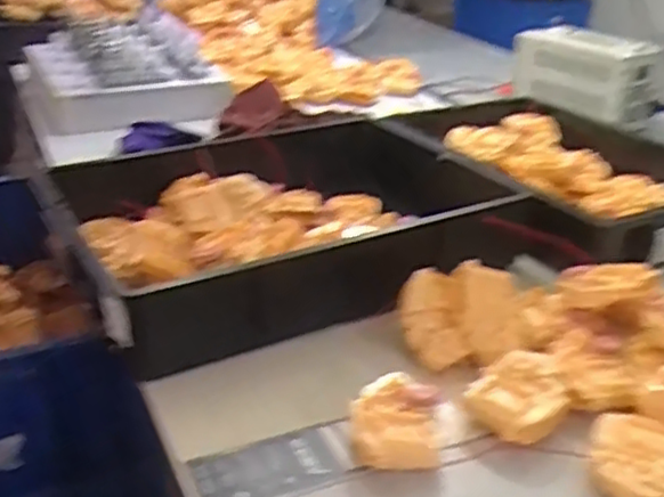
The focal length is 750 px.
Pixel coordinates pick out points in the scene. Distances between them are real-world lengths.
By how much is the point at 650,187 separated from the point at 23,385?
88.1cm

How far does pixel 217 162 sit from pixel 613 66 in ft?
2.65

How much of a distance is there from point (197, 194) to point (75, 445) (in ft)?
1.19

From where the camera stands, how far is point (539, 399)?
65.1cm

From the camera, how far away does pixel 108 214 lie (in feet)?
2.99

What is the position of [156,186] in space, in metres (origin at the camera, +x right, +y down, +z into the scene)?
(-0.215, -0.076, 0.923)

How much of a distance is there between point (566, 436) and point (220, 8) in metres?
1.70

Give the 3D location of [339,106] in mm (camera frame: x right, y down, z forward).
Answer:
(15, -291, 1538)

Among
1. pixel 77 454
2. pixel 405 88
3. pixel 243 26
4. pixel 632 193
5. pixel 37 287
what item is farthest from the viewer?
pixel 243 26

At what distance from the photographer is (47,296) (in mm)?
1283

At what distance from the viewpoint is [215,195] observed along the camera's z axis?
33.77 inches

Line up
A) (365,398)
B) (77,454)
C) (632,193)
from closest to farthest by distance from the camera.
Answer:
1. (365,398)
2. (77,454)
3. (632,193)

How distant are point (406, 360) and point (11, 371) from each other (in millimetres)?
466

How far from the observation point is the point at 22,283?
127.3 centimetres

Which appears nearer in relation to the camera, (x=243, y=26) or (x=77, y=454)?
(x=77, y=454)

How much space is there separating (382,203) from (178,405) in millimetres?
447

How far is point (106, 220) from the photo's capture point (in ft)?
2.95

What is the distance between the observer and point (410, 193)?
3.319ft

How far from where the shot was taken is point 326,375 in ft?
2.33

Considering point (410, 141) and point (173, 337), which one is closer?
point (173, 337)

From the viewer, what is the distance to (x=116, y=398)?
941 mm

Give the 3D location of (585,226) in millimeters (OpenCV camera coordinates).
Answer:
(292, -26, 871)
